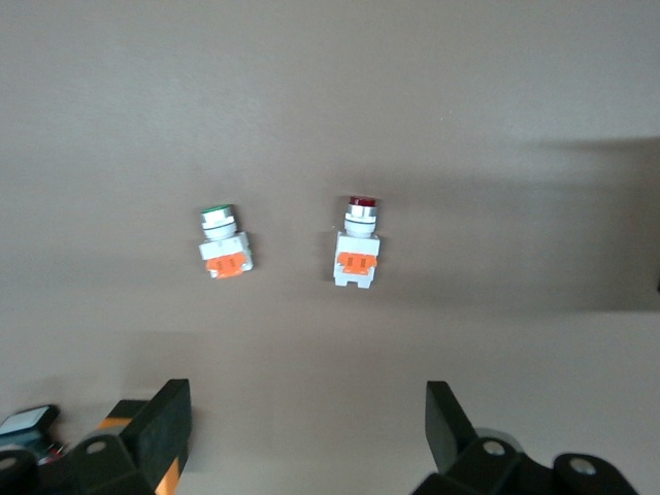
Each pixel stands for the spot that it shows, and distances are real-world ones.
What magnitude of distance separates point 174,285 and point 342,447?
9.99 inches

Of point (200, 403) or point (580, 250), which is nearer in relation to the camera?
point (580, 250)

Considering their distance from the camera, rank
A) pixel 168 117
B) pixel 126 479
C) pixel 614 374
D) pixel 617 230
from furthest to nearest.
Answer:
pixel 614 374 → pixel 617 230 → pixel 168 117 → pixel 126 479

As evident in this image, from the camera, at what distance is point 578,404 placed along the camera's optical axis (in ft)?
1.44

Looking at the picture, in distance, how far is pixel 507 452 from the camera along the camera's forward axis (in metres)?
0.10

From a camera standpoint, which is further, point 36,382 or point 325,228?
point 36,382

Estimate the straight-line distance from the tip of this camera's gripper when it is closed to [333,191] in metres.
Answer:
0.24

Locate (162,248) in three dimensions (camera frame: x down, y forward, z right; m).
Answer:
(-0.004, 0.381, -0.163)

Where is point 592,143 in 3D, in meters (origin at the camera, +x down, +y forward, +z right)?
(-0.101, 0.370, 0.242)

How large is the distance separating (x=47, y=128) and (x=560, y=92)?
1.507ft

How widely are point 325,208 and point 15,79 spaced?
28.8cm

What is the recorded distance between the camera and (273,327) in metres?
0.41

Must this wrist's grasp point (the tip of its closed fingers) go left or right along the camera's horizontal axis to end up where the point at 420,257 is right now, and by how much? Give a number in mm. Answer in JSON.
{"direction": "right", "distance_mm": 96}

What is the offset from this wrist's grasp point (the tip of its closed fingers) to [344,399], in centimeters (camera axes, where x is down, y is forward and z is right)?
(9.6, 26.4, 2.3)

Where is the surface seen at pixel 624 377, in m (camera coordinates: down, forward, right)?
(0.138, 0.433, 0.318)

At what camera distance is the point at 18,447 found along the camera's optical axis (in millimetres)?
397

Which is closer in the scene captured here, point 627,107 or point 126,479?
point 126,479

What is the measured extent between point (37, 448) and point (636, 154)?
657 mm

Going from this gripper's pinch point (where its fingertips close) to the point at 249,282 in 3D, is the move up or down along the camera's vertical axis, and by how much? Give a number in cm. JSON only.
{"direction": "up", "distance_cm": 3.3}

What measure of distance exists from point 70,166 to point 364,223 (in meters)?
0.27

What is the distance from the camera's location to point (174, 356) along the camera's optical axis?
1.344ft

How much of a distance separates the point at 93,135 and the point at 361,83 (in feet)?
0.80

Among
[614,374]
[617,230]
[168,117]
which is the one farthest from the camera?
[614,374]

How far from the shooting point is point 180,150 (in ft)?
1.18

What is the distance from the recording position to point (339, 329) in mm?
408

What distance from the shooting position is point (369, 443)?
0.44 metres

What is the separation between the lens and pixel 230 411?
428 mm
